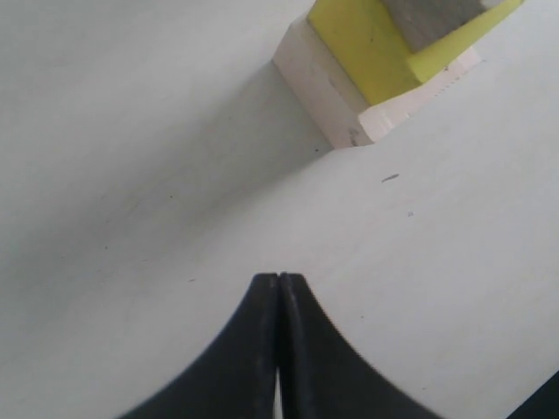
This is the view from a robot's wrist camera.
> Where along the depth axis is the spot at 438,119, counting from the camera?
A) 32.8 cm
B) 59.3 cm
A) 32.8 cm
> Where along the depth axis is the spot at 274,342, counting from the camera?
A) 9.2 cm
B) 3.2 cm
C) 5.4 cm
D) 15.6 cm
A) 9.2 cm
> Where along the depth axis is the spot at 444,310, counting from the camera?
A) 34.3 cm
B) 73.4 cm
A) 34.3 cm
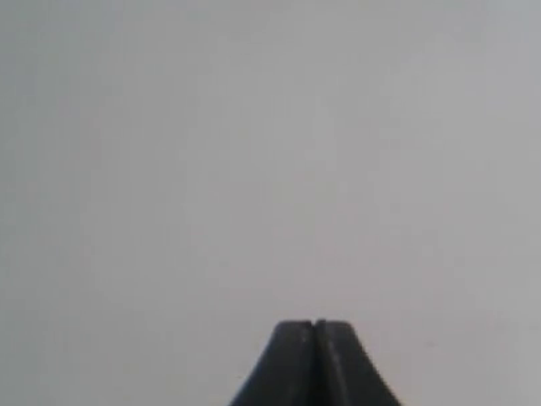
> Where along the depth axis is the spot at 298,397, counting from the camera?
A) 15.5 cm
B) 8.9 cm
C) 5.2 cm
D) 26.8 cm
B) 8.9 cm
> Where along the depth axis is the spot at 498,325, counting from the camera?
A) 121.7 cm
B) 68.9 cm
B) 68.9 cm
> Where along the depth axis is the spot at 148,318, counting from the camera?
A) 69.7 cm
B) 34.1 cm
A) 69.7 cm
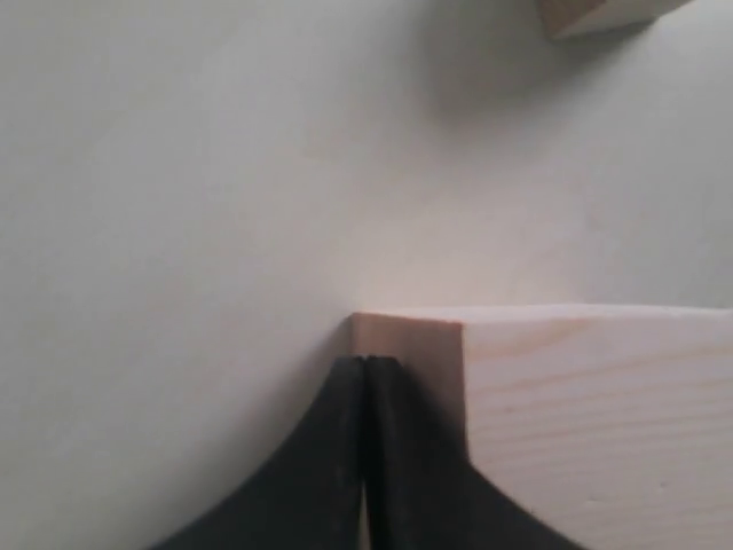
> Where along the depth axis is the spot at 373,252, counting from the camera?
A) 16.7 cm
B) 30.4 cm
A) 16.7 cm
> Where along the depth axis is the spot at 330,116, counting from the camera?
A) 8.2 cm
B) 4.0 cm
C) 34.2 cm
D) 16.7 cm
D) 16.7 cm
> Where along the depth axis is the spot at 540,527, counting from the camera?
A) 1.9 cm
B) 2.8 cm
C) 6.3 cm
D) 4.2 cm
C) 6.3 cm
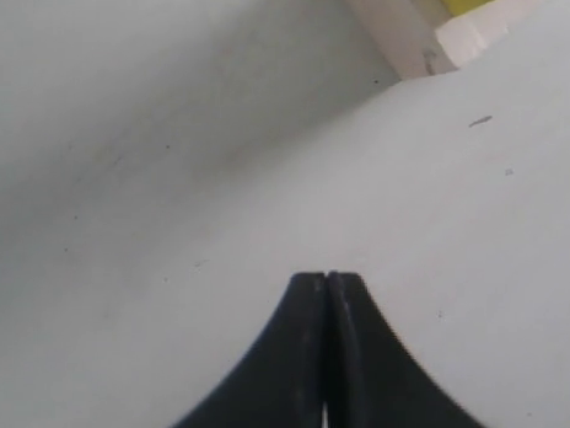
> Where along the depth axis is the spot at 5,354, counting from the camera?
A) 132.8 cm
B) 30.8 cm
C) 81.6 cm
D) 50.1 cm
B) 30.8 cm
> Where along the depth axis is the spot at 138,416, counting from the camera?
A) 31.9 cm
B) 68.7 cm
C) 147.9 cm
A) 31.9 cm
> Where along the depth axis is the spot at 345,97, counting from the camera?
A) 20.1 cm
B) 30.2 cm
B) 30.2 cm
